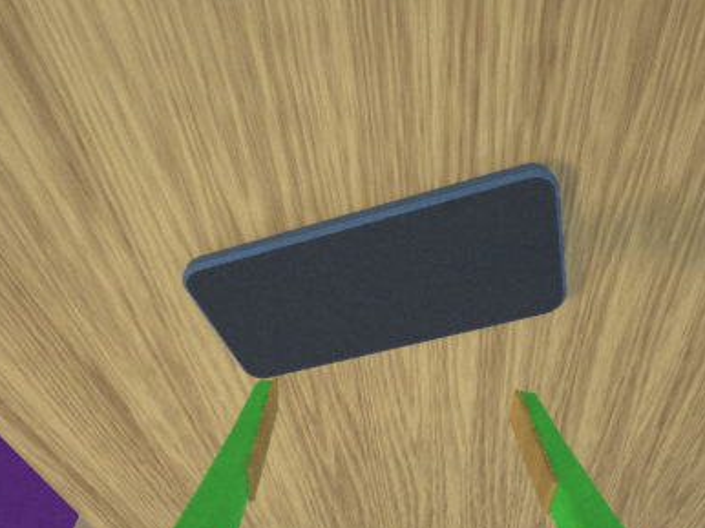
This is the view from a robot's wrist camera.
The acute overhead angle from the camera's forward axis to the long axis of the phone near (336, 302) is 73 deg.
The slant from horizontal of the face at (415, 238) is 0 deg.
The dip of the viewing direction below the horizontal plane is 52 deg.
